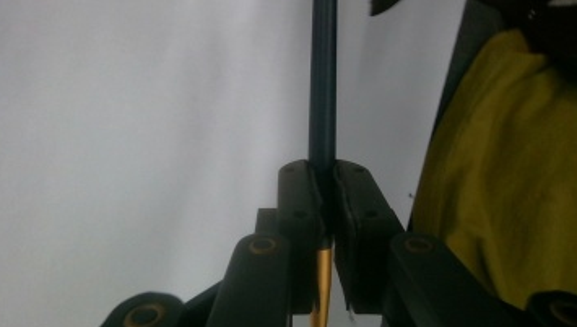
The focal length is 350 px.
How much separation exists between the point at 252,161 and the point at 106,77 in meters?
0.071

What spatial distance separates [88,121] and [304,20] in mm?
105

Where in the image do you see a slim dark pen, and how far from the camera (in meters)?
(321, 78), 0.090 meters

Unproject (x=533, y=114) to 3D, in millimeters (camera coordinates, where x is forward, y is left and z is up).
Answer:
(250, -175, 35)

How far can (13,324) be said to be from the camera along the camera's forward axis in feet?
0.444

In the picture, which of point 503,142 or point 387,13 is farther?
point 503,142

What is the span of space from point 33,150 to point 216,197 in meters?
0.076

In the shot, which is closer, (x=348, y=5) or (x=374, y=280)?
(x=374, y=280)

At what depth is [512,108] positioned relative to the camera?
0.849ft

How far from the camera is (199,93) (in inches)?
6.06

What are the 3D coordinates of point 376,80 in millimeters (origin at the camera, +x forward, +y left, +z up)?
(169, -42, 40)

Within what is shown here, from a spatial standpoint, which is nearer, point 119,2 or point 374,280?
point 374,280

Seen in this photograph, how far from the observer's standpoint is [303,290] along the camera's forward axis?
0.073m

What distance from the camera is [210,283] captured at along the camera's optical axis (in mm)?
149

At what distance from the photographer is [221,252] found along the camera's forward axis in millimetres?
151

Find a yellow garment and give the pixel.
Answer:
[530, 186]

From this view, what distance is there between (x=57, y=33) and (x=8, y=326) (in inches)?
4.68

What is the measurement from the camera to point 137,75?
0.491 ft

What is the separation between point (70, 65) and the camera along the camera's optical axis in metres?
0.145
